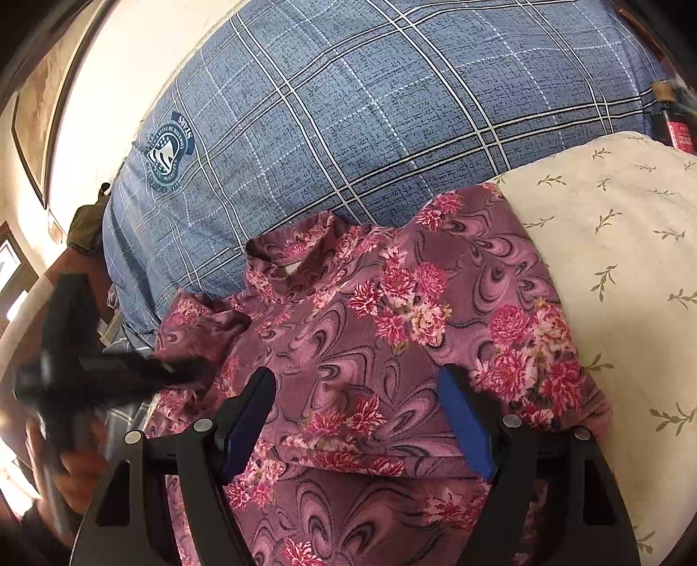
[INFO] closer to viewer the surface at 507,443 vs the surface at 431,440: the surface at 507,443
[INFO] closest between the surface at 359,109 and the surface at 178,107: the surface at 359,109
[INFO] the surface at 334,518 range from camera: 0.08 metres
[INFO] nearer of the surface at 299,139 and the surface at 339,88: the surface at 339,88
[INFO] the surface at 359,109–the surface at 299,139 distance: 0.07 metres
